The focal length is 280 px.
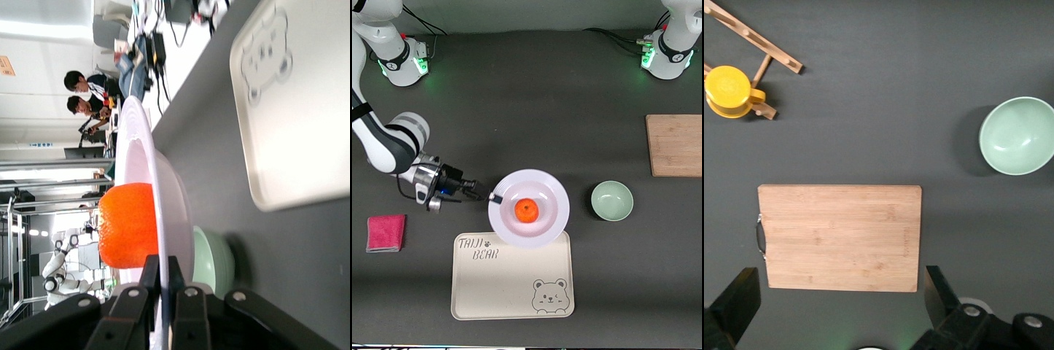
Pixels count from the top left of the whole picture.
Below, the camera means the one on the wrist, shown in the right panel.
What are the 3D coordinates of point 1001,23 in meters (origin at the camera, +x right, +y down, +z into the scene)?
(0.214, -0.266, 0.511)

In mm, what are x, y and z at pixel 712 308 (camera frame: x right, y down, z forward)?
(-68, 55, 110)

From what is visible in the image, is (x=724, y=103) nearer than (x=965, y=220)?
Yes

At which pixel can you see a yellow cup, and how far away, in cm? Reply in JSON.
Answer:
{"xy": [729, 91], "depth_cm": 43.1}

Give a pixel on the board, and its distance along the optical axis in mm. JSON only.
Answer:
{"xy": [840, 238], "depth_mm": 589}

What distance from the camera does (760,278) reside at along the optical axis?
626 millimetres

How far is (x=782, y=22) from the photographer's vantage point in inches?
19.92

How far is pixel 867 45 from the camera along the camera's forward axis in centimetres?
51.6

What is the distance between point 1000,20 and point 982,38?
0.04 metres

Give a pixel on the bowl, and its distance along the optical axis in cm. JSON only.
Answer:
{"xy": [1020, 136], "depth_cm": 54.3}

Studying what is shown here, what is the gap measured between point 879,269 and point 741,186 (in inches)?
13.53

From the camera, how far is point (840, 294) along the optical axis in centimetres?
63.5

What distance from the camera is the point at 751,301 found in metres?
0.14

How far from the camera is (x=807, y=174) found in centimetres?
57.1

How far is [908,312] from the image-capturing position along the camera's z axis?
64.5cm

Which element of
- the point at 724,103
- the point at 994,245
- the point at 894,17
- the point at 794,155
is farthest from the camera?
the point at 994,245

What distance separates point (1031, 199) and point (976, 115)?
20.6 centimetres

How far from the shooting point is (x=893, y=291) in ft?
2.03

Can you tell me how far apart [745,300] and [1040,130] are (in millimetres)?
549

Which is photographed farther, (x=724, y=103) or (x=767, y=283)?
(x=767, y=283)
